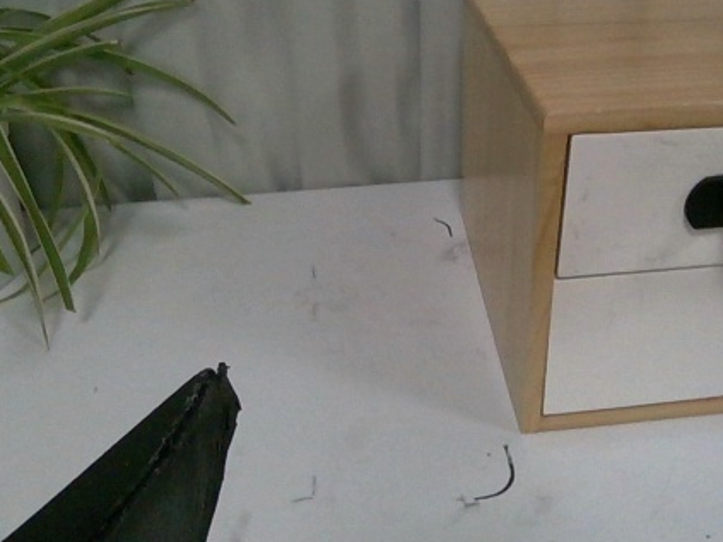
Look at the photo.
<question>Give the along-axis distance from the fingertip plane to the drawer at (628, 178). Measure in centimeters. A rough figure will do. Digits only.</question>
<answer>20</answer>
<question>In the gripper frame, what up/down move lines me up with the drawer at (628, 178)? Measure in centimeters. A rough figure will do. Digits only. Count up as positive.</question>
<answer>-8</answer>
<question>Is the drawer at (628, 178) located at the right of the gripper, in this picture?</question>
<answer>Yes</answer>
